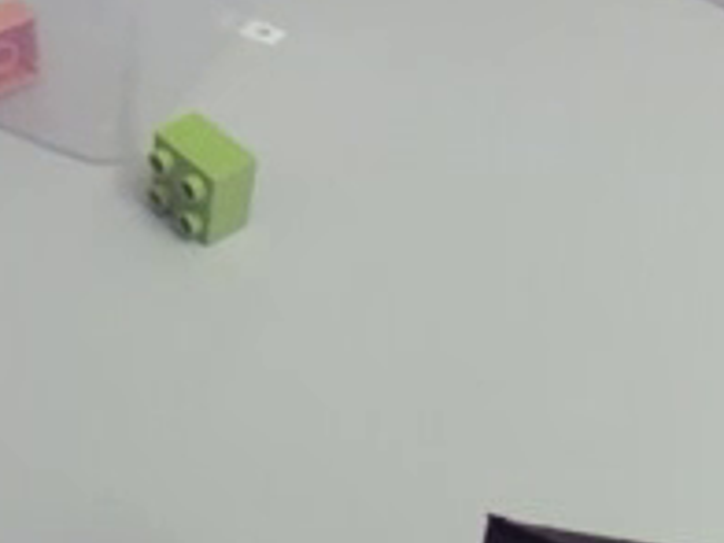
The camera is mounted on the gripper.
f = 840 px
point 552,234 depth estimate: 326mm.
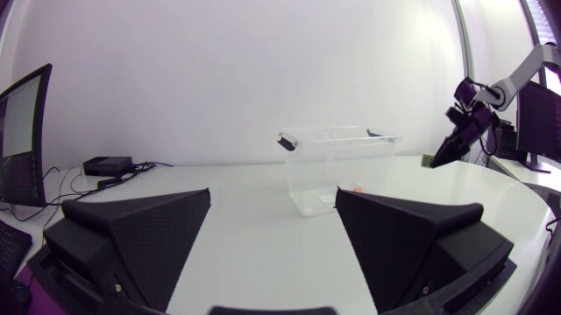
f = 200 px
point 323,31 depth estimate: 714mm.
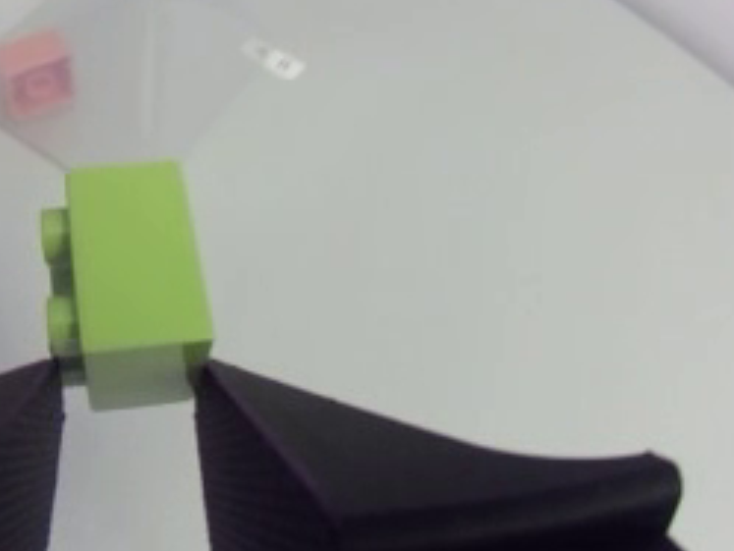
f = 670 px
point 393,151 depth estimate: 318mm.
